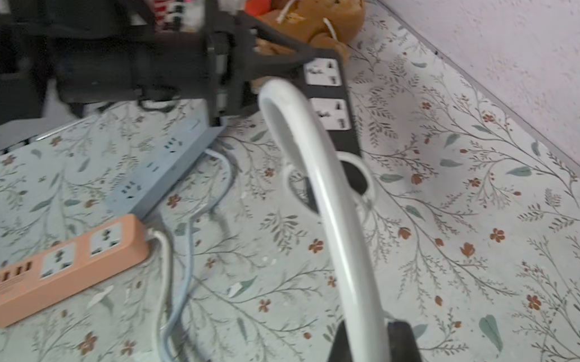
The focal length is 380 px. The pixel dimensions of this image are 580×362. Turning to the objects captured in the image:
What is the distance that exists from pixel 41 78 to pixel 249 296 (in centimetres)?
27.3

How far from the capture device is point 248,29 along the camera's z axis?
33.3 centimetres

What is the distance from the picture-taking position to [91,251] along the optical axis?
0.499 meters

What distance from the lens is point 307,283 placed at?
44.4cm

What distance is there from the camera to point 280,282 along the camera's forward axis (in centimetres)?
45.4

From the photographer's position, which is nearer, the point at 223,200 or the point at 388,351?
the point at 388,351

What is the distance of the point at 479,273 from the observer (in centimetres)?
39.4

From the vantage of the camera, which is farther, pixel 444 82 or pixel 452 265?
pixel 444 82

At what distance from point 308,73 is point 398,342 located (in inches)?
11.65

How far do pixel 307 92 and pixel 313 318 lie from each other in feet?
0.737

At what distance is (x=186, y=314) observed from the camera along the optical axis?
466 millimetres

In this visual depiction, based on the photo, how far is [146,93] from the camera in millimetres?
338

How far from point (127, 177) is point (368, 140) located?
32.2 cm

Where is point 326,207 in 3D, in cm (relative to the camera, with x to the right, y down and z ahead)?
(0.8, 0.5, 7.8)

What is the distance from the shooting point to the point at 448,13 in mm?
564

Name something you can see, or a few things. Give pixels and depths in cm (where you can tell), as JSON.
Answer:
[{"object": "cord", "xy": [335, 220]}, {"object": "strip", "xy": [331, 99], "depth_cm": 34.3}]

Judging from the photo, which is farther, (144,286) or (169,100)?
(144,286)

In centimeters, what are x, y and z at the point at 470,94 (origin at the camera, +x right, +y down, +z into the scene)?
(27.9, -12.5, 53.2)
